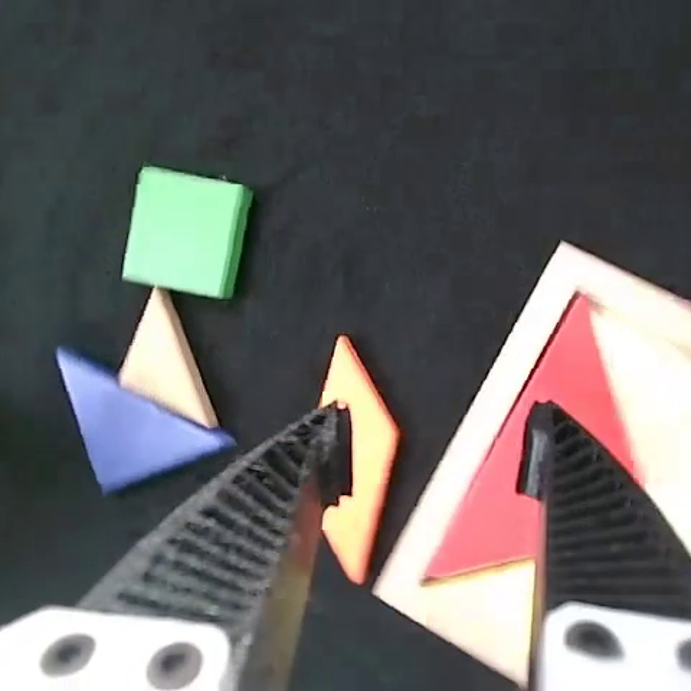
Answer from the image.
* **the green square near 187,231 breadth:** 3.7 centimeters
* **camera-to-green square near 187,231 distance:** 20.5 centimeters
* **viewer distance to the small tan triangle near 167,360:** 21.4 centimeters
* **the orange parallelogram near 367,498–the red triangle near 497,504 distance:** 4.0 centimeters
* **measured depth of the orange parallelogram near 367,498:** 20.3 centimeters
